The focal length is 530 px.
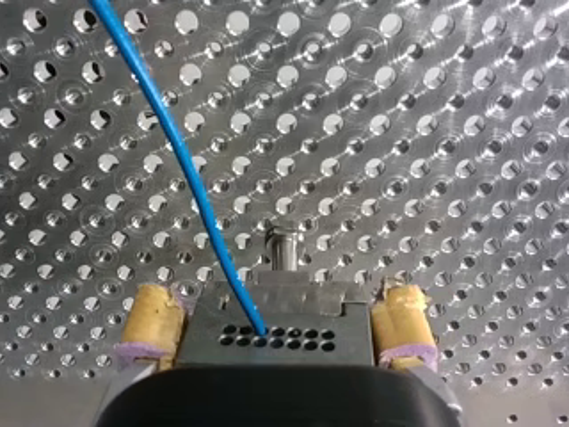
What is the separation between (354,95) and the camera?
224 mm

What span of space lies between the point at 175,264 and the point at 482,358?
0.174m

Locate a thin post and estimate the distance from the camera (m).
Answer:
(281,246), 0.247 m

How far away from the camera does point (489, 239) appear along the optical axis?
25.8 cm

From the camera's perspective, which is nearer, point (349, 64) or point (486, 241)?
point (349, 64)

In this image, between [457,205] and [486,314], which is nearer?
[457,205]

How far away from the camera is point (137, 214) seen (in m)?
0.250

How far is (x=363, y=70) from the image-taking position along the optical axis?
21.9 centimetres

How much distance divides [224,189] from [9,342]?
0.156 m

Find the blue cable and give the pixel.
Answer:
(178, 152)

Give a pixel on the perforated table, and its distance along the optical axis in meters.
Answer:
(496, 134), 0.233 meters

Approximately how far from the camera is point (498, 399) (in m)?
0.308

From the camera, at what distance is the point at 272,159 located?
0.779 feet

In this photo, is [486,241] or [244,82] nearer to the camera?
[244,82]

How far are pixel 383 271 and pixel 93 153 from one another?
147 mm

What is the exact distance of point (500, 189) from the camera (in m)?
0.245

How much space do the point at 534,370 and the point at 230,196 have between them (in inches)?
7.76

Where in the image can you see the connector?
(312, 312)

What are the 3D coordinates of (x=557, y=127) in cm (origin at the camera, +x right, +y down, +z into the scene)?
(11.6, -3.6, 23.2)

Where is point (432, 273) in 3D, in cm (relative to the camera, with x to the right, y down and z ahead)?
(7.4, 3.0, 26.7)

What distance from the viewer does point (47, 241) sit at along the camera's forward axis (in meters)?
0.257
